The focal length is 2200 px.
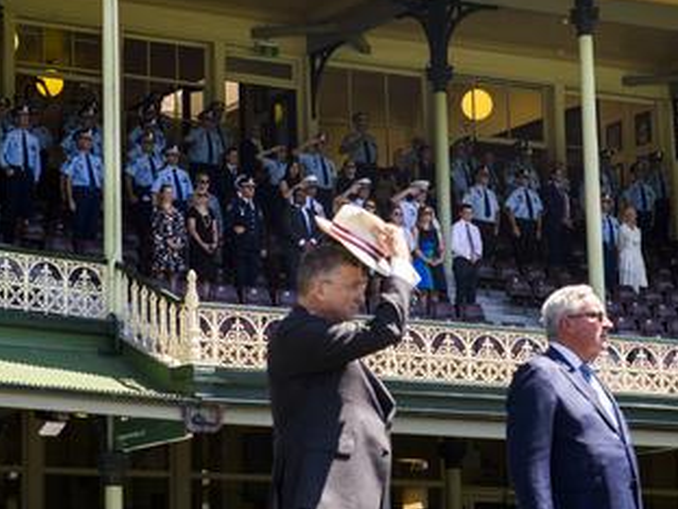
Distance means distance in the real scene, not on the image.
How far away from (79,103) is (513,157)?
6.89 m

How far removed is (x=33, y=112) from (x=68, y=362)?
6.23 metres

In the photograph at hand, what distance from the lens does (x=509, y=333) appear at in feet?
77.2

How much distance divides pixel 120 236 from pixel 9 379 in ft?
9.28

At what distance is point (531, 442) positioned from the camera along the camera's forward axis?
8.97m

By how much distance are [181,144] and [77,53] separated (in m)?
1.79

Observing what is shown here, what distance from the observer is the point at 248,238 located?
80.0 ft

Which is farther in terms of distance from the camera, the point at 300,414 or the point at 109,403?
the point at 109,403

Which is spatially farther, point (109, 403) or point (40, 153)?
point (40, 153)

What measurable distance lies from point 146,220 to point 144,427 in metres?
4.02

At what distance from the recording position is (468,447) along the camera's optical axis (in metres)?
28.2

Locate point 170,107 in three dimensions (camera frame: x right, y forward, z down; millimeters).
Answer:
(-2197, 28721, -1914)

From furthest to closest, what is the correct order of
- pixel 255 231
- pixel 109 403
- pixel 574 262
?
pixel 574 262 > pixel 255 231 > pixel 109 403

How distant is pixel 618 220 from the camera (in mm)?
28832

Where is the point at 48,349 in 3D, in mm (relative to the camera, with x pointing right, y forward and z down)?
(-2801, 21288, 913)

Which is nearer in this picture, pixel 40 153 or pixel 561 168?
pixel 40 153

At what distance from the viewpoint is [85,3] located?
28.1 m

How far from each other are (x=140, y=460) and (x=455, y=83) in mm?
7989

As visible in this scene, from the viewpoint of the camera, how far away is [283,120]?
1166 inches

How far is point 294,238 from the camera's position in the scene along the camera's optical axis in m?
24.3

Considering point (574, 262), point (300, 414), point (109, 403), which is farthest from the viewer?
point (574, 262)

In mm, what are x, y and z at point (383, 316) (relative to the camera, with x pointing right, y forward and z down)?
(163, 8023, 226)

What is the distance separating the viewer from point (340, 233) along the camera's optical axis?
8111 millimetres
